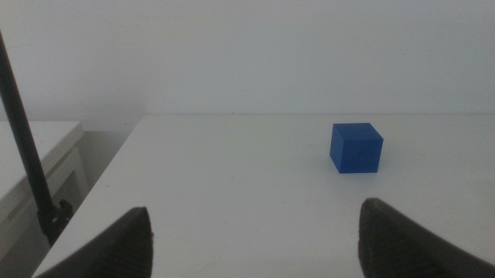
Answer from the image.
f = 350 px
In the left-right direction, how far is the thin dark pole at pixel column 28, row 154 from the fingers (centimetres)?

left by 27.2

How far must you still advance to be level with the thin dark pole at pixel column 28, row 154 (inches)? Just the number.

11.7

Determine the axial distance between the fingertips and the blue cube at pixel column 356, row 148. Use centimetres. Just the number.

31.2

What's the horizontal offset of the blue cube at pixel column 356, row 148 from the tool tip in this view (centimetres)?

right by 13.5

